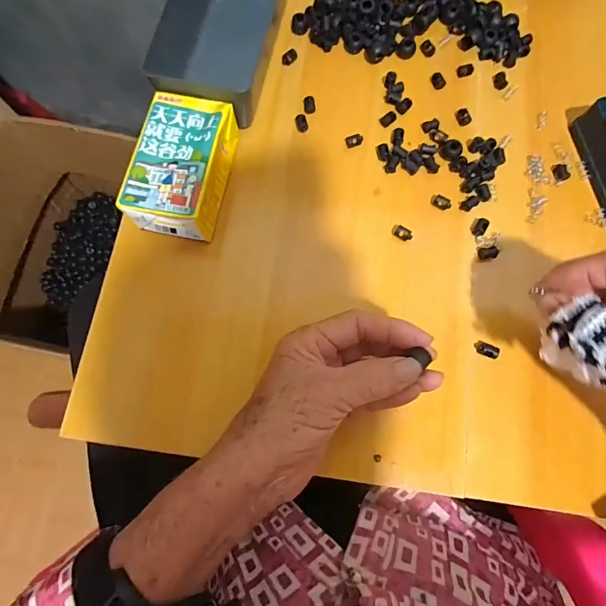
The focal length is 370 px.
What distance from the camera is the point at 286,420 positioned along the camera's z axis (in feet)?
0.63

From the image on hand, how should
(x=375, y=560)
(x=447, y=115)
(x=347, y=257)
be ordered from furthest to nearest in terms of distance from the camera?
1. (x=447, y=115)
2. (x=347, y=257)
3. (x=375, y=560)

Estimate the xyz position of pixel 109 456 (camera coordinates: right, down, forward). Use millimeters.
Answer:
(-183, 145, 353)

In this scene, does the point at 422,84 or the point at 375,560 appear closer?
the point at 375,560

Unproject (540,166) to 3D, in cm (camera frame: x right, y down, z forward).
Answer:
(20.9, -12.0, 32.9)

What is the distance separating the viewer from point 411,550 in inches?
10.45

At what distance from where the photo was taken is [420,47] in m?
0.36

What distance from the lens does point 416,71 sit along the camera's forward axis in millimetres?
354

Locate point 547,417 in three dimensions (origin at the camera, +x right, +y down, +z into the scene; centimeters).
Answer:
(18.4, 8.6, 28.1)

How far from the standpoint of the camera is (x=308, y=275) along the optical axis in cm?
30.8

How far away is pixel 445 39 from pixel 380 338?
0.33 m

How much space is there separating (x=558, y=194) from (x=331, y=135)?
0.21 meters

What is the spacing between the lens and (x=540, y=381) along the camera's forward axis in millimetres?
286

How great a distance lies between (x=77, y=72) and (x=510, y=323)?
35.89 inches

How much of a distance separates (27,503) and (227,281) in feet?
2.44

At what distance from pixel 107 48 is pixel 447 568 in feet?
2.94

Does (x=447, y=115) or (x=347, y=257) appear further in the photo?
(x=447, y=115)

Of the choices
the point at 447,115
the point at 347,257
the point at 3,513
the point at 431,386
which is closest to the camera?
the point at 431,386

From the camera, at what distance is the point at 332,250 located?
31.3 centimetres

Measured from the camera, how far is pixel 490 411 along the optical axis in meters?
0.28

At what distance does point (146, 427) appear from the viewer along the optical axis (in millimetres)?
276

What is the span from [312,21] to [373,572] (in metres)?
0.47
